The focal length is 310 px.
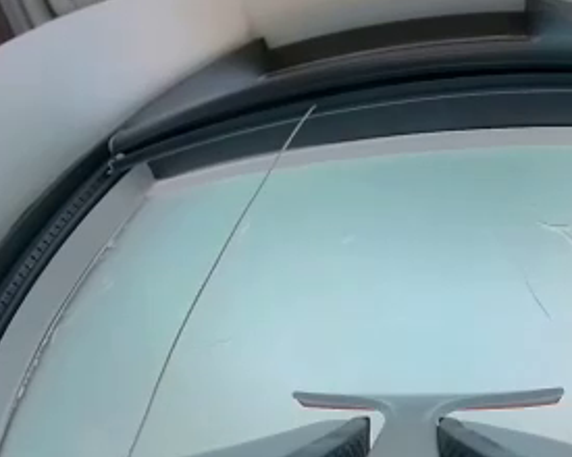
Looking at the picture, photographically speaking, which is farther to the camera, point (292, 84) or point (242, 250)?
point (292, 84)

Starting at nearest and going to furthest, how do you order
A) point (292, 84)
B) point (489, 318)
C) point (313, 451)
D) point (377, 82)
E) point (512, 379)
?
point (313, 451) < point (512, 379) < point (489, 318) < point (377, 82) < point (292, 84)

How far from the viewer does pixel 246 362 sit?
0.245m

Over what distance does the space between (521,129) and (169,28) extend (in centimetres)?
84.7

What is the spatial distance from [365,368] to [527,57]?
1.199 feet

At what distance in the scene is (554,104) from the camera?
0.930 ft

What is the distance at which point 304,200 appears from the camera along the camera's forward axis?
383 millimetres

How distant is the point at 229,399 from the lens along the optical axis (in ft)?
0.742

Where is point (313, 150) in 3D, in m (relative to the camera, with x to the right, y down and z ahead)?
(0.036, -0.114, 0.466)

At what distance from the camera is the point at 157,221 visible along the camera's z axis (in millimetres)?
520

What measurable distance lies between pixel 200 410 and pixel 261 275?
0.133 m

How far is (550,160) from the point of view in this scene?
26.6cm

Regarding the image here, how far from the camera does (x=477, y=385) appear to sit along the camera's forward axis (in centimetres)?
15.1

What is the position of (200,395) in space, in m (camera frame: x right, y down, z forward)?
(-0.074, 0.128, 0.241)

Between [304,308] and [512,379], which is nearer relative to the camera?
[512,379]

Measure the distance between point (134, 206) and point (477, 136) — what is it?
1.879 feet

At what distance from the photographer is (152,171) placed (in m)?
0.628
